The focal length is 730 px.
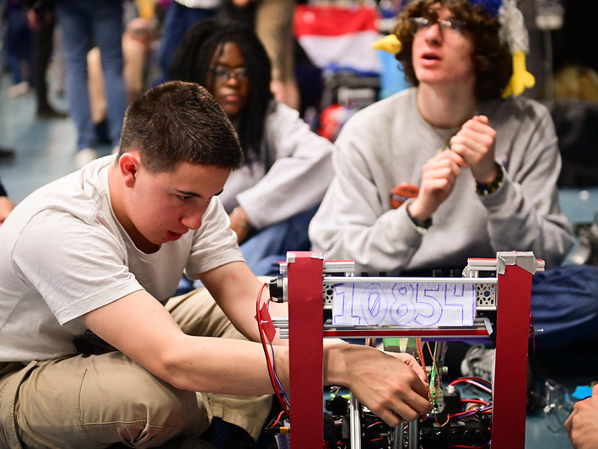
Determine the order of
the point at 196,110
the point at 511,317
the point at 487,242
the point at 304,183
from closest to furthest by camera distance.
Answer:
the point at 511,317
the point at 196,110
the point at 487,242
the point at 304,183

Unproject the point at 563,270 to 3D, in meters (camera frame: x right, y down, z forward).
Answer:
(0.85, 0.15, 2.32)

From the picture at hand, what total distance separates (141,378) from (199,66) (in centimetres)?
161

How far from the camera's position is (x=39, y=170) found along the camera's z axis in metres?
4.66

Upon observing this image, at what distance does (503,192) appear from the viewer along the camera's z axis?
2.09 m

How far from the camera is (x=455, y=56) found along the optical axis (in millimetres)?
2257

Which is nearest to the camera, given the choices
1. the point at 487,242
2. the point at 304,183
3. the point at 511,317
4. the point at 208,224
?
the point at 511,317

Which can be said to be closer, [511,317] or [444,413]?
[511,317]

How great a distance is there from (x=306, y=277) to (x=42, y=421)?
732mm

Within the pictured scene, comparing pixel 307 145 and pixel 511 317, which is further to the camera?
pixel 307 145

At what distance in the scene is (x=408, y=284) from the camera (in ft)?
4.00

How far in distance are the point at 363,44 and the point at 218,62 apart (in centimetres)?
381

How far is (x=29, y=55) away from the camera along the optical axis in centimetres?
837

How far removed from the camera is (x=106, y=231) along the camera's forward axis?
151 centimetres

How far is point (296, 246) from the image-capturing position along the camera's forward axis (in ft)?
9.16

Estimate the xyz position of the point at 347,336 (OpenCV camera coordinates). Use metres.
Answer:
(0.09, 0.20, 1.27)

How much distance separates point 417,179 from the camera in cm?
234

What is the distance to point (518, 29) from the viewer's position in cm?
234

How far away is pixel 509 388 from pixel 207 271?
795 mm

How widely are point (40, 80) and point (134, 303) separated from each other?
5.51 metres

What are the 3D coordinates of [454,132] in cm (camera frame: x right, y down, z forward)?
(50, -29, 233)

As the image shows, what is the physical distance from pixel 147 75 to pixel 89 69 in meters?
0.52

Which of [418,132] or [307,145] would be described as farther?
[307,145]
